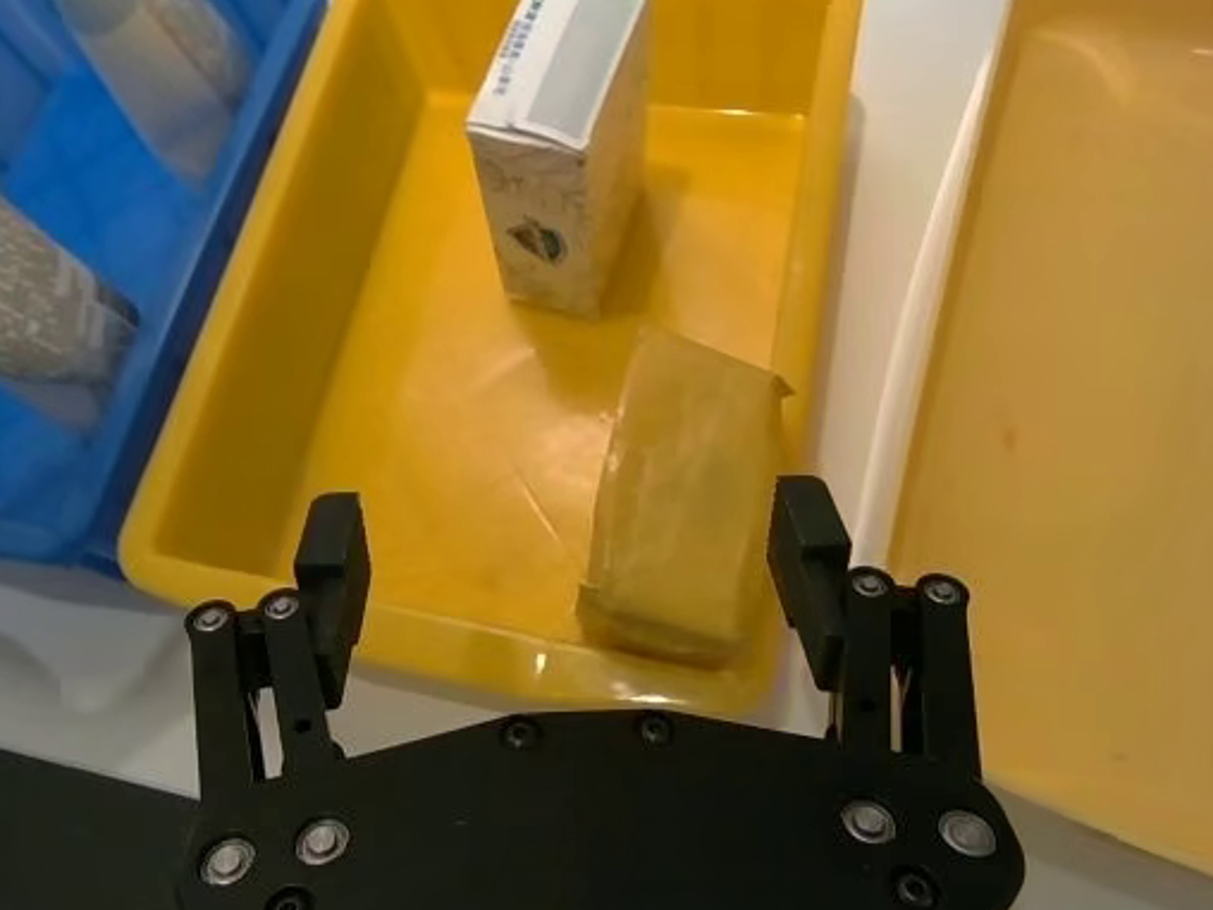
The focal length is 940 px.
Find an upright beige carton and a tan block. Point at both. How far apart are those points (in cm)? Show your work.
Upright beige carton: pixel (564, 139), depth ≈ 25.2 cm
Tan block: pixel (684, 483), depth ≈ 20.5 cm
Offset in the image plane ≈ 9.2 cm
Depth offset = 25.2 - 20.5 = 4.7 cm
Total distance = sqrt(offset in the image plane^2 + depth offset^2) = sqrt(9.2^2 + 4.7^2) = 10.3 cm
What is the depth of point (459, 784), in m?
0.114
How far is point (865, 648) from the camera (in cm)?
14.7
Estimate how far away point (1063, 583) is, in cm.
29.0
